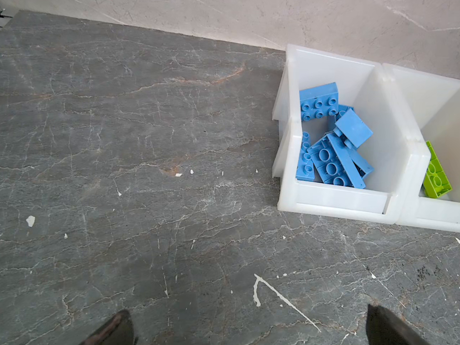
To bring the blue brick seen at x=319, y=98 to the lime green brick seen at x=436, y=183, is the motion to the right or to the left in the image? Answer: right
Against the blue brick seen at x=319, y=98, is the lime green brick seen at x=436, y=183 down or up in the picture? Answer: down
